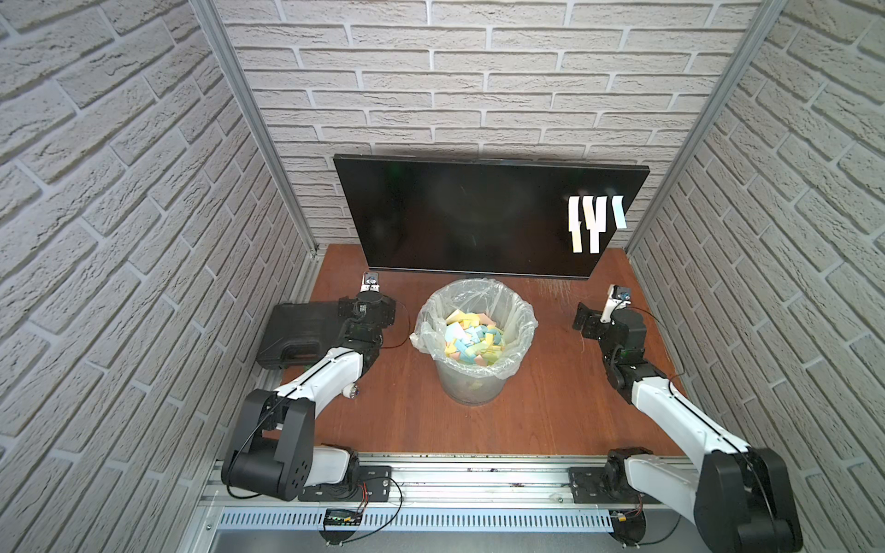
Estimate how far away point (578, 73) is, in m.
0.815
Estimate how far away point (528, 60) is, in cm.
79.4
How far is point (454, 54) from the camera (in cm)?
78.2
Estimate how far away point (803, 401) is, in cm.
64.4
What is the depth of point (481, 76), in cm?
81.9
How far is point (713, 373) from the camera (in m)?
0.871
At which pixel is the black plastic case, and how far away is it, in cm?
(294, 330), 93.2 cm
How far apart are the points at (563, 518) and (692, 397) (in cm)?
52.7
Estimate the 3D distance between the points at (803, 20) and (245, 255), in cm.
131.9
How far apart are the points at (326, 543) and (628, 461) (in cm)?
62.7
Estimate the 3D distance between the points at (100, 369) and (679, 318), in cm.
131.4
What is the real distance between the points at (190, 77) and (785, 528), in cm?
121.7
